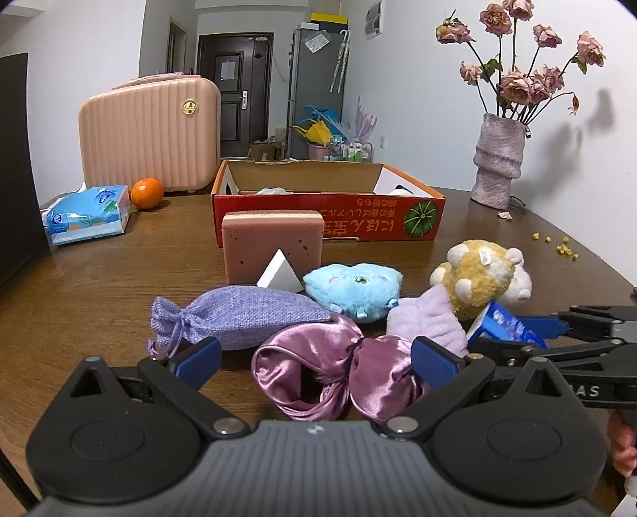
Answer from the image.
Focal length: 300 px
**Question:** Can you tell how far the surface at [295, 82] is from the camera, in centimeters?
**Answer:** Its depth is about 256.1 centimeters.

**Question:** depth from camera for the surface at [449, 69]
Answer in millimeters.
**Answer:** Somewhere near 1037 millimeters.

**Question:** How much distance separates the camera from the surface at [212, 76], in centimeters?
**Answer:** Maybe 370.4 centimeters.

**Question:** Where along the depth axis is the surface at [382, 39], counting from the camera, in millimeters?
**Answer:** I'd estimate 1657 millimeters.

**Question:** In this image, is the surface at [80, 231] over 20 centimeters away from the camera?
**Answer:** Yes

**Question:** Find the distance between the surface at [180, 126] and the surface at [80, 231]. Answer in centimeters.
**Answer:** Just about 26.1 centimeters.

